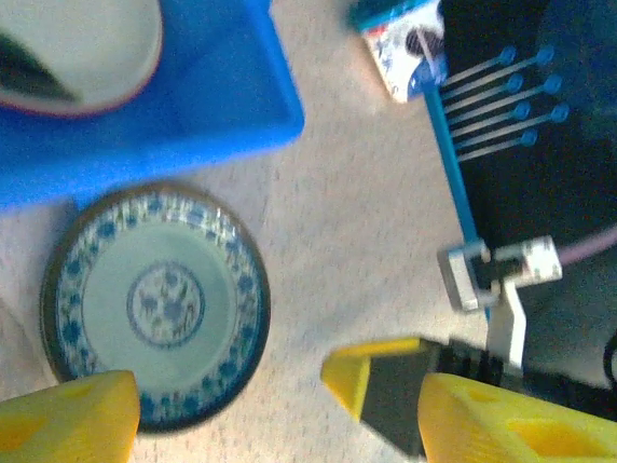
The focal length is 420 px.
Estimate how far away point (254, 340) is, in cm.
29.4
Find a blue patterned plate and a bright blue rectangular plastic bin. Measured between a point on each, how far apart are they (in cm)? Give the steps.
Blue patterned plate: at (155, 290), depth ≈ 26.2 cm
Bright blue rectangular plastic bin: at (220, 98), depth ≈ 25.9 cm
Offset in the image plane ≈ 12.6 cm
Depth offset = 26.2 - 25.9 = 0.3 cm
Distance = √(offset in the image plane² + depth offset²) = √(12.6² + 0.3²) = 12.6 cm
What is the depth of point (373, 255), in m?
0.427
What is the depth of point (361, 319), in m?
0.399
